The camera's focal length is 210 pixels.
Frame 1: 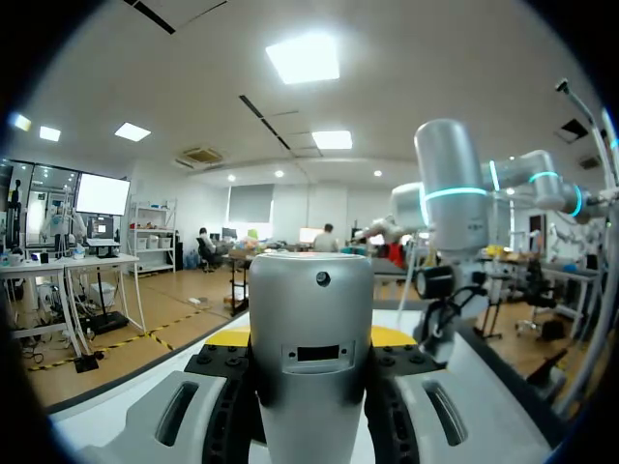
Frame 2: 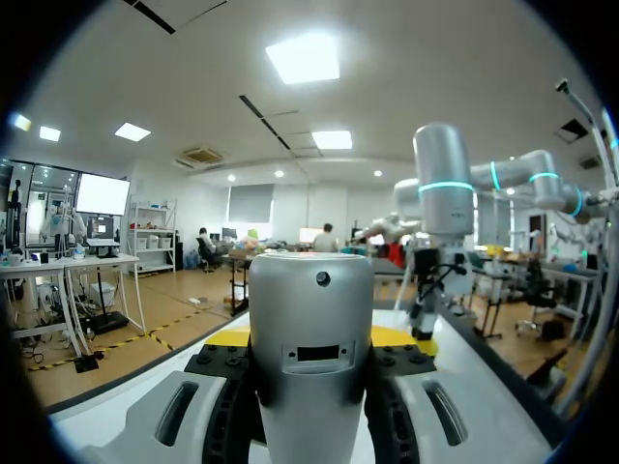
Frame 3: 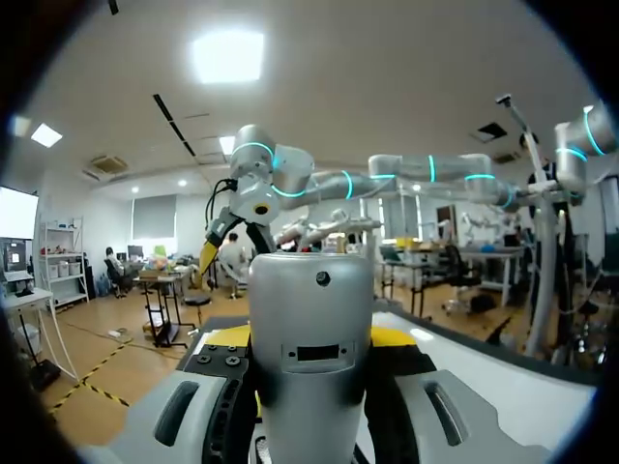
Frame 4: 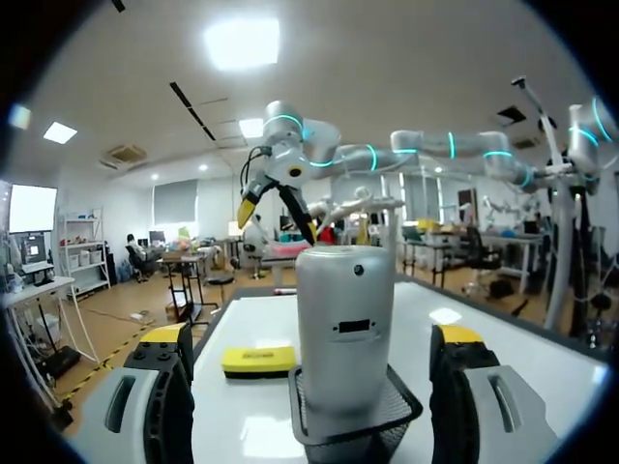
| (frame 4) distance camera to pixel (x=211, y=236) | 445cm. |
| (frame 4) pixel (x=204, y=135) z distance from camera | 276cm. |
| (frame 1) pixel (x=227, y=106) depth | 209cm. |
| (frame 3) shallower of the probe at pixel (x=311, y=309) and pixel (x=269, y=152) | The probe at pixel (x=311, y=309). |
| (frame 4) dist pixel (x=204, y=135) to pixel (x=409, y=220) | 520cm. |
